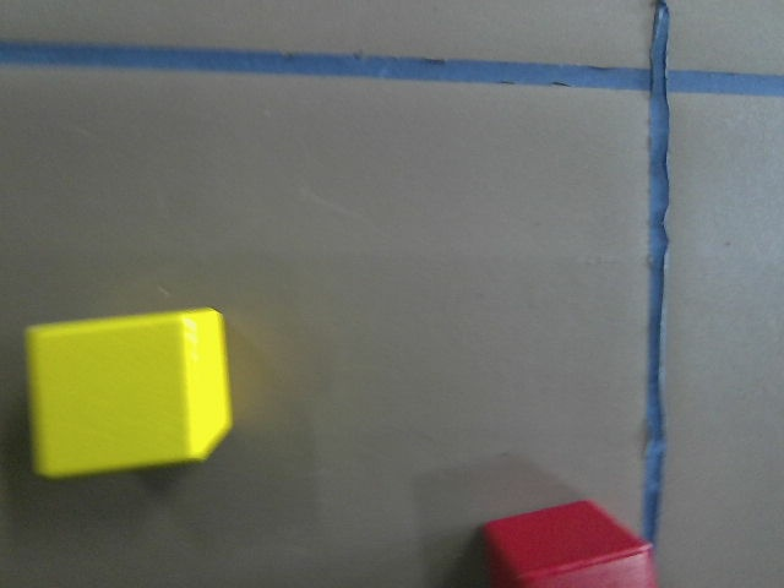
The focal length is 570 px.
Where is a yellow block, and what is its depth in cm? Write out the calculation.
Pixel: (129, 391)
Endpoints: (121, 318), (135, 466)
Apparent size = sqrt((135 - 121)**2 + (466 - 318)**2) = 149 px
Real size ~ 4.8 cm
Depth = focal length * real size / apparent size = 570 * 4.8 / 149 = 18.4 cm
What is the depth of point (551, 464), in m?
0.252
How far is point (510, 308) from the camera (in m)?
0.251
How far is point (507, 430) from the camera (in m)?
0.250
